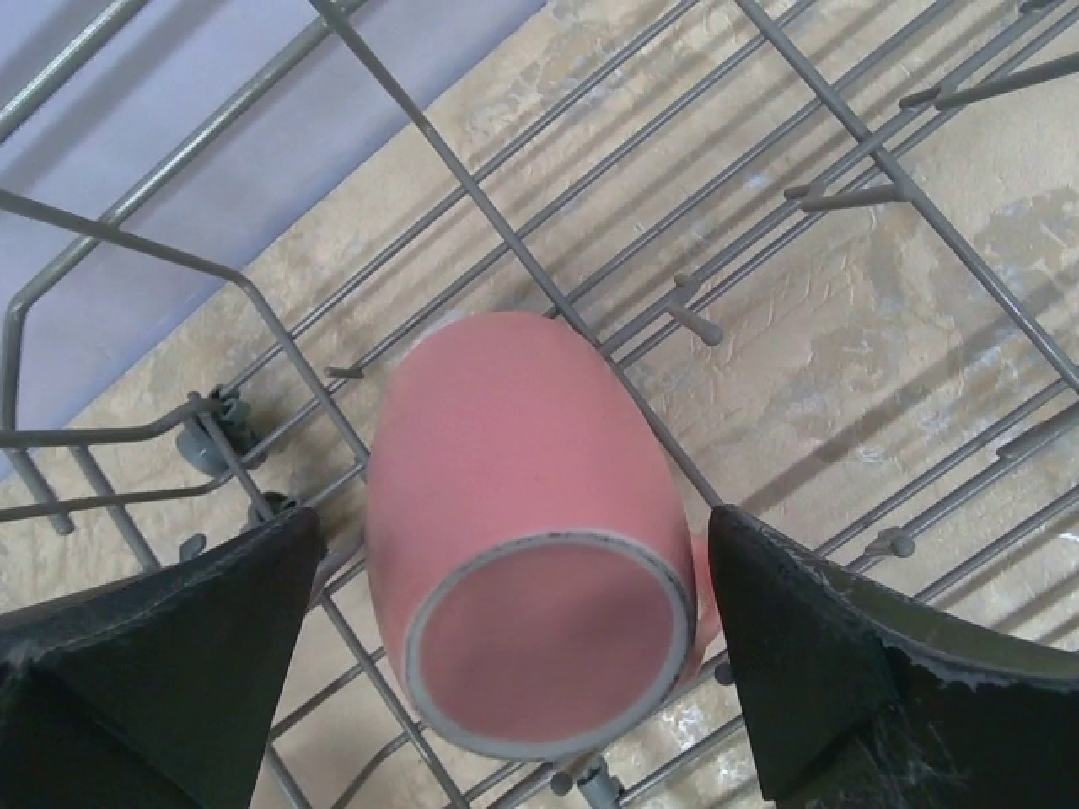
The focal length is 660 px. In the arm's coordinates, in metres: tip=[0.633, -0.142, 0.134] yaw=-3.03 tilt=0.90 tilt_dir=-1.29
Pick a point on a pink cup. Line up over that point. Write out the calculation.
Pink cup: pixel (536, 568)
Spot straight below the gripper: (511, 520)
Error right in the picture ≈ 0.013 m
Error up in the picture ≈ -0.004 m
Picture right, in the arm's axes = (cos(yaw), sin(yaw)) = (cos(-3.03), sin(-3.03)) = (-0.994, -0.111)
Picture up, in the arm's axes = (-sin(yaw), cos(yaw)) = (0.111, -0.994)
Move = error right × picture right + error up × picture up = 0.013 × (-0.994, -0.111) + (-0.004) × (0.111, -0.994) = (-0.013, 0.003) m
Target = tip + move = (0.633, -0.142) + (-0.013, 0.003) = (0.620, -0.139) m
Distance to move = √((-0.013)² + 0.003²) = 0.013 m
Lined up before moving (within 0.02 m)? 0.013 < 0.02, so yes
